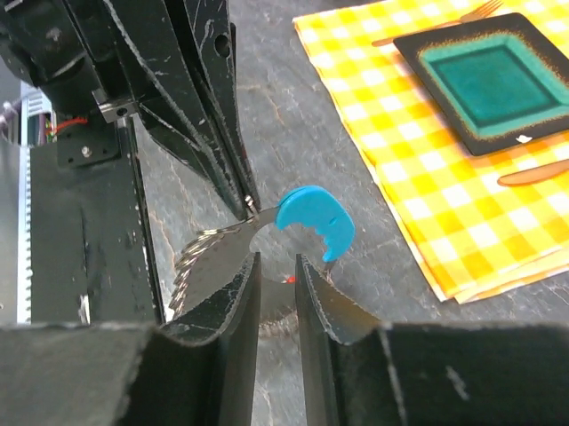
**Question:** What's the depth of the surface at 107,233 in this frame (mm)?
**Answer:** 369 millimetres.

**Question:** How much distance separates the camera from the surface at 175,242 (mm)?
**Answer:** I'd say 366 millimetres.

**Question:** How far off is the surface at 551,39 from whoever took this picture (mm)?
**Answer:** It's about 504 millimetres away.

**Question:** What depth would a depth sensor at the camera report for the surface at 541,295 (mm)?
**Answer:** Its depth is about 337 millimetres.

**Question:** The surface at 359,97 is how far from the camera (mm)?
**Answer:** Depth: 452 millimetres.

